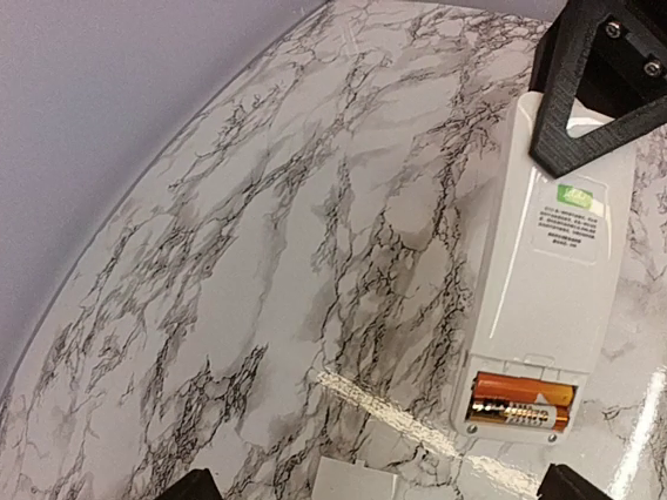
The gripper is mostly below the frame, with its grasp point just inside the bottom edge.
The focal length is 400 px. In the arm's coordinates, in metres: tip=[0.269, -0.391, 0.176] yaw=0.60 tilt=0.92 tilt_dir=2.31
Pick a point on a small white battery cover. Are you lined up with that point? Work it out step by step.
Small white battery cover: at (350, 490)
Spot straight below the gripper: (427, 487)
Gap right in the picture: about -0.052 m
Gap up in the picture: about 0.000 m
Picture right, in the arm's axes = (cos(yaw), sin(yaw)) = (cos(0.60), sin(0.60)) = (0.825, 0.565)
Picture up, in the arm's axes = (-sin(yaw), cos(yaw)) = (-0.565, 0.825)
Move = gap right * picture right + gap up * picture up = -0.052 * (0.825, 0.565) + 0.000 * (-0.565, 0.825) = (-0.043, -0.029) m
Goal = tip + move = (0.269, -0.391) + (-0.043, -0.029) = (0.226, -0.420) m
Length of the move = sqrt((-0.043)^2 + (-0.029)^2) = 0.052 m
Lined up (within 0.02 m)? 0.052 >= 0.02, so no
